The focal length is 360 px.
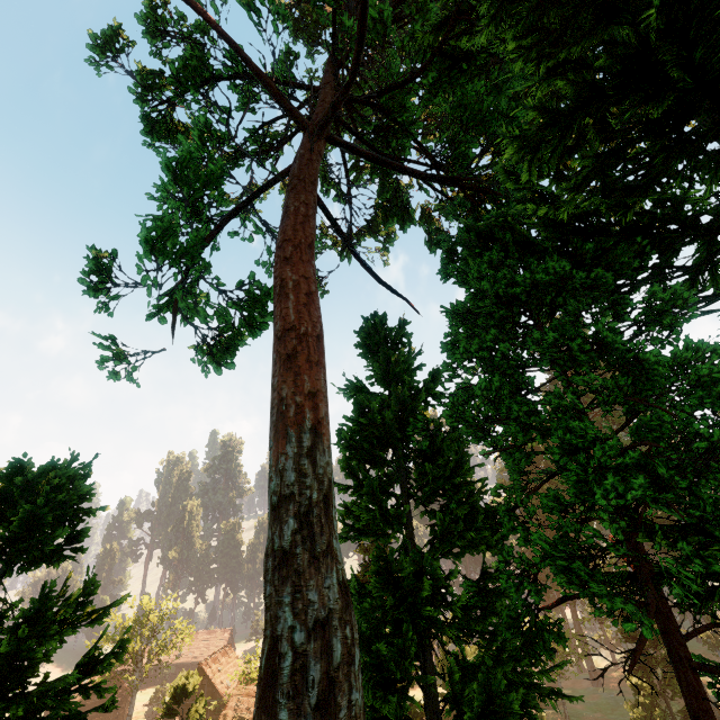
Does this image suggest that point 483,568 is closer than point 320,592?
No

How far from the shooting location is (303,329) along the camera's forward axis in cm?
776

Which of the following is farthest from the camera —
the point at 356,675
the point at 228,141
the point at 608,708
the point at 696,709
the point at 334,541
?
the point at 608,708

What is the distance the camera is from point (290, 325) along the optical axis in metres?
7.84

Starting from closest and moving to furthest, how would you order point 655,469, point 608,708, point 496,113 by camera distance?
point 655,469, point 496,113, point 608,708

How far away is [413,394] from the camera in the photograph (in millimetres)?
13156

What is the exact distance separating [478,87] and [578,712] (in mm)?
64759

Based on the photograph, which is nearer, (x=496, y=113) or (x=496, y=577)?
(x=496, y=577)

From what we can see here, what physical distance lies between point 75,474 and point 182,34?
2063 cm

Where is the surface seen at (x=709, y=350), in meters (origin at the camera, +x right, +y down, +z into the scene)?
(9.27, -0.25, 9.55)

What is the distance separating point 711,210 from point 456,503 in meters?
11.3

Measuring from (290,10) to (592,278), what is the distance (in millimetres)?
29852

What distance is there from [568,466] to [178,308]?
14542mm

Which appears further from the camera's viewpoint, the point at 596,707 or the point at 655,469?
the point at 596,707

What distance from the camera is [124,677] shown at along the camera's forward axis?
156ft

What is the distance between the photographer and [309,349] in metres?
7.55

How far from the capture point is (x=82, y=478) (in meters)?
12.7

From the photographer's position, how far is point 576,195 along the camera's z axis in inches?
379

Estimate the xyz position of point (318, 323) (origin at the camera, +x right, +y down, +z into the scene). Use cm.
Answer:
(-94, -84, 823)

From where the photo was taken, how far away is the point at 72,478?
40.3 feet

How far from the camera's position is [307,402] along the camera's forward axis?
6758mm

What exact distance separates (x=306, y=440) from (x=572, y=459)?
714 cm

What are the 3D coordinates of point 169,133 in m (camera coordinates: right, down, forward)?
(-10.55, -12.54, 19.92)
